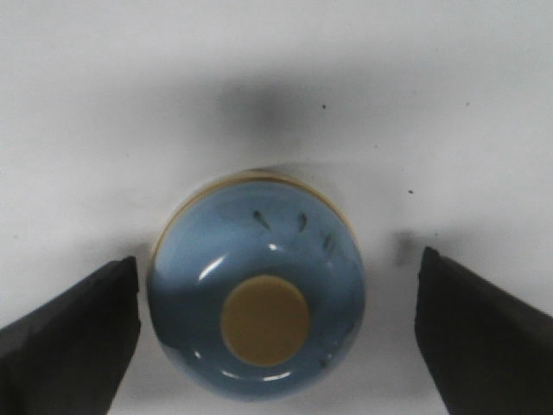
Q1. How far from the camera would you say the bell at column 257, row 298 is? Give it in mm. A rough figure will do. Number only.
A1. 96

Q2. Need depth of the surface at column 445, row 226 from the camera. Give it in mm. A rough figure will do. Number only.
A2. 142

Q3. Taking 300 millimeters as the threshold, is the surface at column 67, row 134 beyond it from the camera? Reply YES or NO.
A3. NO.

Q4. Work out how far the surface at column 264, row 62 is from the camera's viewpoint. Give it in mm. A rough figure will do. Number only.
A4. 134

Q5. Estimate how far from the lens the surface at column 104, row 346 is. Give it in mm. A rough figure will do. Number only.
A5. 89

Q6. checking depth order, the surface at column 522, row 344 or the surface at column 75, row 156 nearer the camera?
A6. surface at column 522, row 344

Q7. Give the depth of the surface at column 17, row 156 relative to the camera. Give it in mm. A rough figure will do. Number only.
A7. 128

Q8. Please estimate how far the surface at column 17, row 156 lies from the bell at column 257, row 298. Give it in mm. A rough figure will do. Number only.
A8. 87

